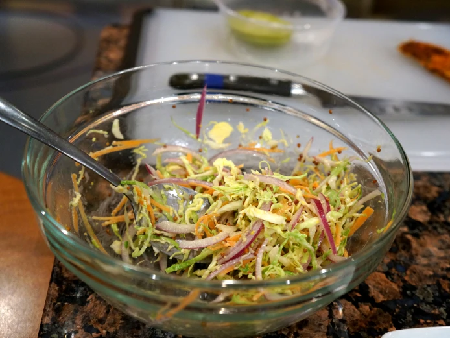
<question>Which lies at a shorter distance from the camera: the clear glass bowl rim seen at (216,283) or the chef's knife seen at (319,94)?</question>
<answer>The clear glass bowl rim</answer>
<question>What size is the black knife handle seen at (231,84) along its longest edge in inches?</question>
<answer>4.3 inches</answer>
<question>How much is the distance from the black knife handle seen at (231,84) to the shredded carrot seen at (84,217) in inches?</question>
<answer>7.4 inches</answer>
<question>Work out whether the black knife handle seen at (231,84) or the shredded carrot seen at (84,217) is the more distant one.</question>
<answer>The black knife handle</answer>
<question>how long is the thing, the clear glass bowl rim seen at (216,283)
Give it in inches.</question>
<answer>9.2 inches</answer>
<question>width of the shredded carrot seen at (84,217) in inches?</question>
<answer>0.1 inches</answer>
